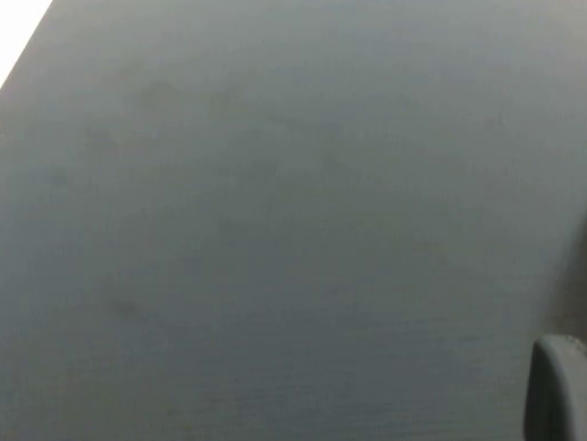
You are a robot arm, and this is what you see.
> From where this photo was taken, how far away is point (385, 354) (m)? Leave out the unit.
0.244
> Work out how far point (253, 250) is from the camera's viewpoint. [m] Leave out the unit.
0.287
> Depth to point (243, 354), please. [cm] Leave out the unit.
24.9
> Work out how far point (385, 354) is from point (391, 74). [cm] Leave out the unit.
18.9
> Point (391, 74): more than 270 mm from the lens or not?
yes
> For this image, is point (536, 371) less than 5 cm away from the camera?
no
